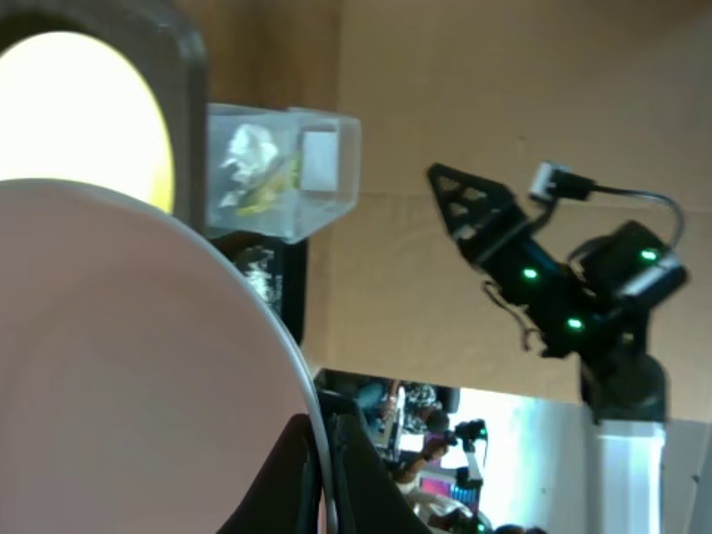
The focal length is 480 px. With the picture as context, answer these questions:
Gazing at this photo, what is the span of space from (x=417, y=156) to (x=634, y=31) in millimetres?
406

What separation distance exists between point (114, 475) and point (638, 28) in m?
1.00

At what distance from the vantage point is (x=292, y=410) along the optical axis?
105 millimetres

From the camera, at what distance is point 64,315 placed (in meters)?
0.12

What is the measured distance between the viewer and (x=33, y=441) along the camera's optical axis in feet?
0.38

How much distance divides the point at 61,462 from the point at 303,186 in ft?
2.18

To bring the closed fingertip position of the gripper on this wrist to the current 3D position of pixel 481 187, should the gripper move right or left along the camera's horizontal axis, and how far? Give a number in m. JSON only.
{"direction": "right", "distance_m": 0.121}

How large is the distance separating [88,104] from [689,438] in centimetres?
384.6

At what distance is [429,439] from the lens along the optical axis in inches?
120.26

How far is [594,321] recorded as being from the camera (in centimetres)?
44.3

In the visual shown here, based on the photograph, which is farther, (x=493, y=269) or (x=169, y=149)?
(x=493, y=269)

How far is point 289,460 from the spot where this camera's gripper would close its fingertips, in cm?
2.4

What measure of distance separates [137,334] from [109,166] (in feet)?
0.92

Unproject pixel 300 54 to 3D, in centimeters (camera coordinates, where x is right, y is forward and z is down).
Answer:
(-8.7, 73.8, -32.9)

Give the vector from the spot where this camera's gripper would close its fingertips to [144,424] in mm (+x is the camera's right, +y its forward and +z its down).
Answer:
(-44, 22, 6)

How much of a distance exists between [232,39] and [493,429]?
3437mm

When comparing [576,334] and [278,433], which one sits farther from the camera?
[576,334]

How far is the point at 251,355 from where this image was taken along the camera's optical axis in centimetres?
11.2

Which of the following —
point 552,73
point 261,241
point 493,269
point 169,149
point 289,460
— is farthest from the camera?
point 552,73

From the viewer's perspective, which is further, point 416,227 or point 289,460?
point 416,227

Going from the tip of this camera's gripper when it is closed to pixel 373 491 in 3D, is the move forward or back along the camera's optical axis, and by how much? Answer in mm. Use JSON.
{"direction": "back", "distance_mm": 32}

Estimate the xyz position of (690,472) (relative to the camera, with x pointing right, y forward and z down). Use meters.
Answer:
(2.125, 3.230, 1.314)

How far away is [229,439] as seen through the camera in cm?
11.4

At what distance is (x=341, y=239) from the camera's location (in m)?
1.04

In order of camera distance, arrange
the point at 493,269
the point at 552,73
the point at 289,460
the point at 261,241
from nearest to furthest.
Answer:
the point at 289,460
the point at 493,269
the point at 261,241
the point at 552,73

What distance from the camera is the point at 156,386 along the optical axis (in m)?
0.12

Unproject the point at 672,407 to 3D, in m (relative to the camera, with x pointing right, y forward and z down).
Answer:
(0.599, 0.960, 0.267)
